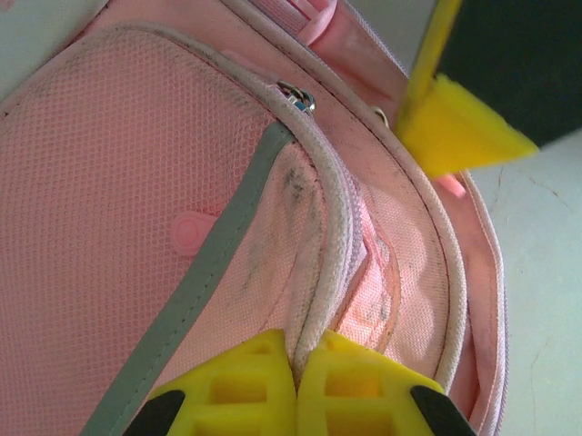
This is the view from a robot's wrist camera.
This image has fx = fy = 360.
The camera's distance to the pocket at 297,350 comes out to 0.078m.
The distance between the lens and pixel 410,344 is 0.109m.
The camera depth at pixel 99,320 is 0.113m.
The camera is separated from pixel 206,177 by 0.103m.
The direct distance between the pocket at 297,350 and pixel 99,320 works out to 0.072m.
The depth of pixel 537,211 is 0.213m.
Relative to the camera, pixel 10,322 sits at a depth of 0.122m.
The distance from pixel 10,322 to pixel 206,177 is 0.089m.
